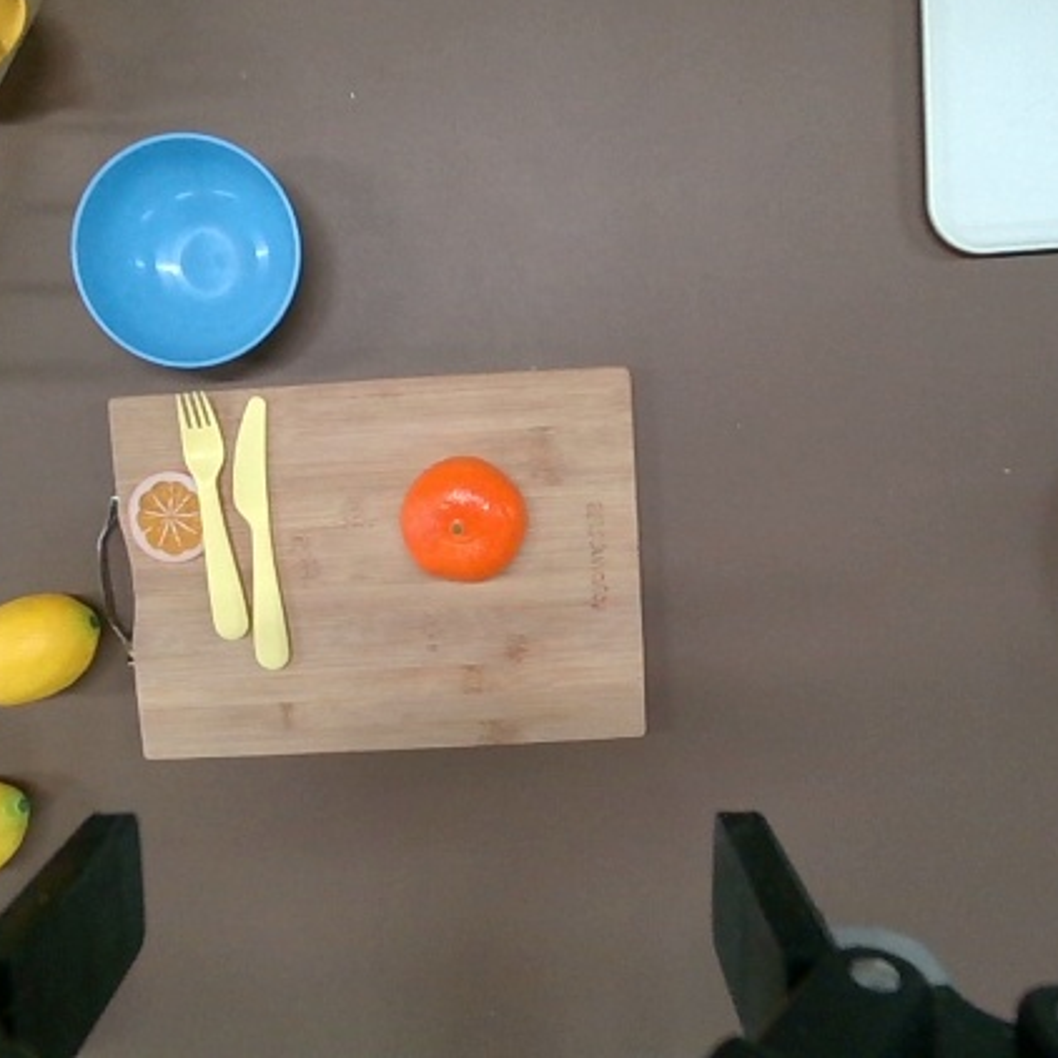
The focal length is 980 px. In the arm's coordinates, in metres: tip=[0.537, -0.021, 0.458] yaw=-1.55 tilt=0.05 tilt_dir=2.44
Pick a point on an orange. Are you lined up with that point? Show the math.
Orange: pixel (465, 512)
Going straight down, the gripper lands at: (498, 484)
Error right in the picture ≈ -0.019 m
Error up in the picture ≈ -0.014 m
Picture right, in the arm's axes = (cos(yaw), sin(yaw)) = (cos(-1.55), sin(-1.55)) = (0.021, -1.000)
Picture up, in the arm's axes = (-sin(yaw), cos(yaw)) = (1.000, 0.021)
Move = error right × picture right + error up × picture up = -0.019 × (0.021, -1.000) + (-0.014) × (1.000, 0.021) = (-0.014, 0.019) m
Target = tip + move = (0.537, -0.021) + (-0.014, 0.019) = (0.523, -0.002) m
Distance to move = √((-0.014)² + 0.019²) = 0.024 m
Lined up (within 0.02 m)? 0.024 ≥ 0.02, so no
